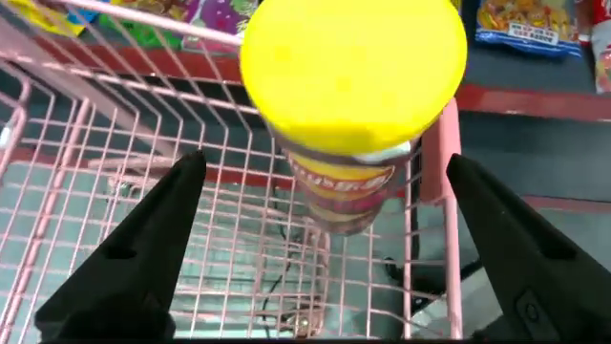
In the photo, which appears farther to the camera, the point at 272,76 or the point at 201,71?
the point at 201,71

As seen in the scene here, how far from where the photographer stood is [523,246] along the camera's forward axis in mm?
82

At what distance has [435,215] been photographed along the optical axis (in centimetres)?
87.2

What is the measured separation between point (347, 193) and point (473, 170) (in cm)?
5.0

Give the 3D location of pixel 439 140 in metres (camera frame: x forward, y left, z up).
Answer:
(0.195, -0.085, 0.023)

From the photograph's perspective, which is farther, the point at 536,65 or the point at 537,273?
the point at 536,65

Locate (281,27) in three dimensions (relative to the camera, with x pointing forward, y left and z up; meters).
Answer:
(0.100, 0.008, 0.049)

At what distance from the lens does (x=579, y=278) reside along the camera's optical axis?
72 millimetres

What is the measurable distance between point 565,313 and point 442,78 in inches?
2.65

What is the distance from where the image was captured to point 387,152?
0.319 ft

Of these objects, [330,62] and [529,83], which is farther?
[529,83]

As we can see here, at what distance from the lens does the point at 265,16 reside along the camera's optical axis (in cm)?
10.1

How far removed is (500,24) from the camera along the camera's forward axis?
1.460 feet

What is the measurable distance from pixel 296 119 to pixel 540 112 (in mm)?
550

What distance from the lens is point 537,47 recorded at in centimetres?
44.6

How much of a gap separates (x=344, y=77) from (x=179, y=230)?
0.07 metres

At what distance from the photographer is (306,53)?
0.319 ft

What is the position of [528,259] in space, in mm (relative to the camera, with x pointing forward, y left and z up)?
(80, -59, -22)

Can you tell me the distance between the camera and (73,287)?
0.230ft

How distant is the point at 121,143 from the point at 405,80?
0.93 meters
